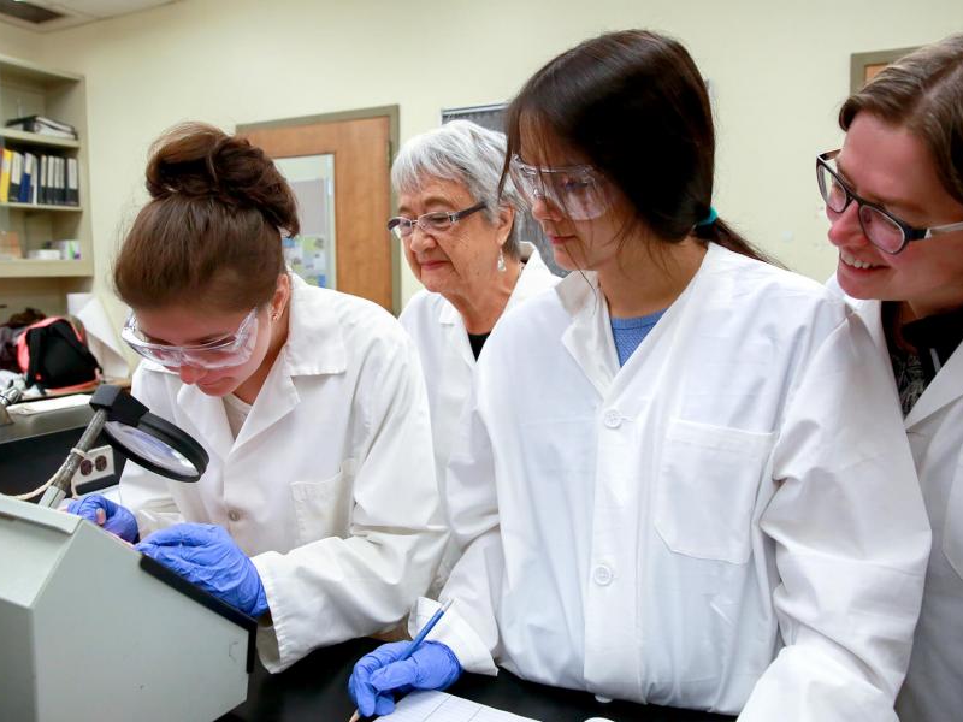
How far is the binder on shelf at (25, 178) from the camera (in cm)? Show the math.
Edges: (30, 154), (24, 203)
Physical size ≈ 31.2 cm
Apparent size = √((30 - 24)² + (203 - 154)²) = 49 px
Focal length ≈ 700 px
Distance from the camera = focal length × physical size / apparent size = 700 × 31.2 / 49 = 445.7 cm
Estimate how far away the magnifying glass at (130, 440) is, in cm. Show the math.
Edges: (61, 465), (208, 464)
Physical size ≈ 17.9 cm
Apparent size = √((208 - 61)² + (465 - 464)²) = 147 px
Distance from the camera = focal length × physical size / apparent size = 700 × 17.9 / 147 = 85.2 cm
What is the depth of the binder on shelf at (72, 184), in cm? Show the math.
Edges: (72, 157), (72, 206)
Physical size ≈ 33.3 cm
Apparent size = 206 - 157 = 49 px
Distance from the camera = focal length × physical size / apparent size = 700 × 33.3 / 49 = 475.7 cm
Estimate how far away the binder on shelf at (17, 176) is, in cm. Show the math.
Edges: (18, 151), (14, 201)
Physical size ≈ 31.4 cm
Apparent size = √((18 - 14)² + (201 - 151)²) = 50 px
Distance from the camera = focal length × physical size / apparent size = 700 × 31.4 / 50 = 439.6 cm
